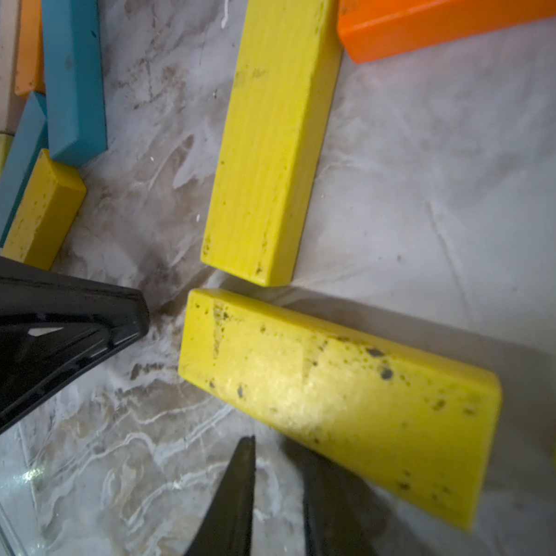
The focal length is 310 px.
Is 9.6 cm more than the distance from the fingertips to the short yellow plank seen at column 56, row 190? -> Nope
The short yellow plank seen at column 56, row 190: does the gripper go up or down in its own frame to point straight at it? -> Up
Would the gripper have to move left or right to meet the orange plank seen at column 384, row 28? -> Right
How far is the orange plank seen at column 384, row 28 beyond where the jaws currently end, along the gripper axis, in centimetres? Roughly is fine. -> 3 cm
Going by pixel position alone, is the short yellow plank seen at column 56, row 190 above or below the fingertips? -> Above
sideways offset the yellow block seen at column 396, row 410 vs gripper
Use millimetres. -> Right 25 mm
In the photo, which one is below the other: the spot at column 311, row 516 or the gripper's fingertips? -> The spot at column 311, row 516
